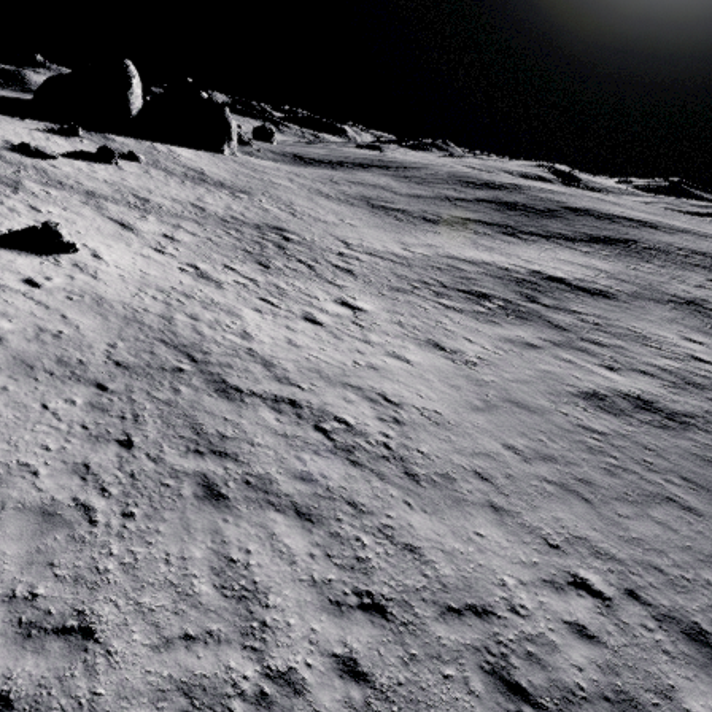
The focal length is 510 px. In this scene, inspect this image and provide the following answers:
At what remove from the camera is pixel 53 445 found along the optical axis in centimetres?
1017

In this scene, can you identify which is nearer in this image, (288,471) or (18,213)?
(288,471)

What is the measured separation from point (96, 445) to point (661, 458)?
1460 centimetres

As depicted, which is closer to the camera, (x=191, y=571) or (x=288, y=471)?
(x=191, y=571)

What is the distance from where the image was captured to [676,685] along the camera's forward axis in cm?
803

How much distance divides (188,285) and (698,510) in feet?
58.8

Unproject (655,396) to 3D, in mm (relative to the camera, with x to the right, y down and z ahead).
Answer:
(11359, 1502, 18435)

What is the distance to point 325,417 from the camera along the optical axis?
43.6 ft

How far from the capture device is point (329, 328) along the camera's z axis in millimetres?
19099

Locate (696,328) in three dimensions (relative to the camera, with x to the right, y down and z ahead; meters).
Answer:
(19.55, -1.62, 27.50)

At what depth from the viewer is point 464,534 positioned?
10.3m

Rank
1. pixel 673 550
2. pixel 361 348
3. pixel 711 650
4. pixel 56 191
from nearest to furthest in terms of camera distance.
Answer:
pixel 711 650
pixel 673 550
pixel 361 348
pixel 56 191

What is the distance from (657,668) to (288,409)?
916 cm

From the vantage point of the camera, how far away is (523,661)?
26.2ft

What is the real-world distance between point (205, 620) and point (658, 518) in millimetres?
10243

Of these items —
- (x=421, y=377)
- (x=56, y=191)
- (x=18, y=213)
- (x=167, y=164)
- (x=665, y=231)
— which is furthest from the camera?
(x=665, y=231)

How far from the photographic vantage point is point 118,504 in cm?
925

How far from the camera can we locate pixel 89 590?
25.4ft

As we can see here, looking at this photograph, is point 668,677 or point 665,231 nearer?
point 668,677

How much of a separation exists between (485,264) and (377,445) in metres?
26.2

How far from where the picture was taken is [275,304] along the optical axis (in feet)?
66.3

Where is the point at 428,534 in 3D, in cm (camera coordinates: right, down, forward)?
(146, 348, 1011)

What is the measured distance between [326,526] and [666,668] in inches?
244
